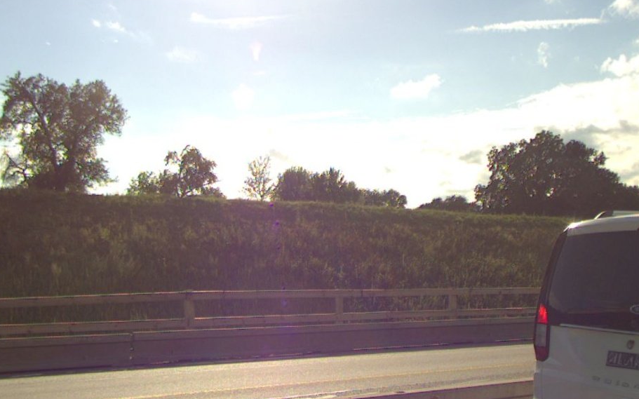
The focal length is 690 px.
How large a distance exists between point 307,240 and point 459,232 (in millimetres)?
18807

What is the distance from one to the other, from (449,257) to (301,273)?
1663cm

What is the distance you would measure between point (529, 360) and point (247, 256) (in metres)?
47.1

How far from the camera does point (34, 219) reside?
45.0 m

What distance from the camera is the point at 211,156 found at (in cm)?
6909

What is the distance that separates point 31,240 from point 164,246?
348 inches

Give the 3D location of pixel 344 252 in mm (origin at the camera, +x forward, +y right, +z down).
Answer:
(55539, 1999, 4155)

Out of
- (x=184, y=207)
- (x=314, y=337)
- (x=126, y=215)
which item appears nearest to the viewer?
(x=314, y=337)

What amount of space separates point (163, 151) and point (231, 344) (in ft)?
175

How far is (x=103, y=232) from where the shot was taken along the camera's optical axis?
4577 cm

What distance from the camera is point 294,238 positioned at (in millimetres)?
54898

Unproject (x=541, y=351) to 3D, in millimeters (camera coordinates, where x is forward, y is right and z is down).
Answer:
(3929, 1252, 831)

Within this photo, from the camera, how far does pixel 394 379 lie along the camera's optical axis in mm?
8423

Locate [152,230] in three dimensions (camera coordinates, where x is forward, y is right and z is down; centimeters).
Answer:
(4855, -1190, 208)

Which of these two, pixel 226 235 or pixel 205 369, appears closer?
pixel 205 369

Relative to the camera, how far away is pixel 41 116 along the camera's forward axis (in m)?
65.3

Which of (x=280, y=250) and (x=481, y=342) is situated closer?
(x=481, y=342)

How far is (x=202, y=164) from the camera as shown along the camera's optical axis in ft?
219

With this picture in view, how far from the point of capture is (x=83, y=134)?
70049 mm

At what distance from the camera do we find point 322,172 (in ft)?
247

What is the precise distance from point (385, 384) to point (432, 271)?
50322mm

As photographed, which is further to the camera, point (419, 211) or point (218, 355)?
point (419, 211)

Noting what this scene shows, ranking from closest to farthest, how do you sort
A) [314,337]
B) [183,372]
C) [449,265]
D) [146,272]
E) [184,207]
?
[183,372] < [314,337] < [146,272] < [184,207] < [449,265]
